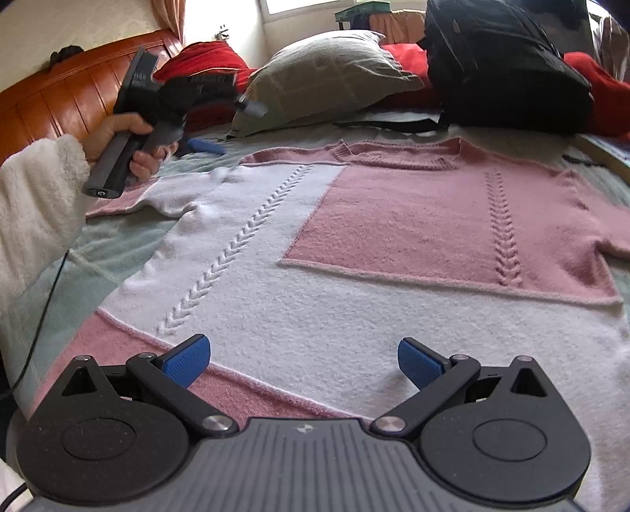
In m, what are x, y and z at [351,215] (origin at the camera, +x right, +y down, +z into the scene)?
(0.042, -0.049, 0.258)

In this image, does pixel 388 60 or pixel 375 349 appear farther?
pixel 388 60

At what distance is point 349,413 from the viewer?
5.25 inches

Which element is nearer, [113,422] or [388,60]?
[113,422]

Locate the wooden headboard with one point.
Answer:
[51,102]

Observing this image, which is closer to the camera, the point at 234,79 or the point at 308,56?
the point at 234,79

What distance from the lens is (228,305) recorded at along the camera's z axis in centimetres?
20.5

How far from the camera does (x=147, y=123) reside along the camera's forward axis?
0.244 m

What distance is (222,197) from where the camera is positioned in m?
0.346

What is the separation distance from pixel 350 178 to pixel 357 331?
0.674ft

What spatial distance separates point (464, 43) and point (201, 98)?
457mm

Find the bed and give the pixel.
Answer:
(45, 278)

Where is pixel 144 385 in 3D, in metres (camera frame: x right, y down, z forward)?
(-0.045, 0.032, 0.069)

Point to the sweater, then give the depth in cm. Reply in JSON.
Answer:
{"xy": [354, 244], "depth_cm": 22.8}

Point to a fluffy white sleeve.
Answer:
[35,205]

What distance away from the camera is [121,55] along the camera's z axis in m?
0.904

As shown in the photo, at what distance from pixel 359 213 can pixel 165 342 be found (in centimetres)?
19.4

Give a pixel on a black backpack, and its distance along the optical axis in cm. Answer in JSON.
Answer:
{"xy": [500, 63], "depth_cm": 31.2}

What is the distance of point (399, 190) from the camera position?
0.915 ft

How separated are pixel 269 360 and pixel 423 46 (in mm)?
651

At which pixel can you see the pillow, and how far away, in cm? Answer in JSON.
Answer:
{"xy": [326, 79], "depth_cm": 52.8}

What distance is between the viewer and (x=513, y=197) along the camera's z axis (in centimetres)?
23.7

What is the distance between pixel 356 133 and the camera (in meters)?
0.477
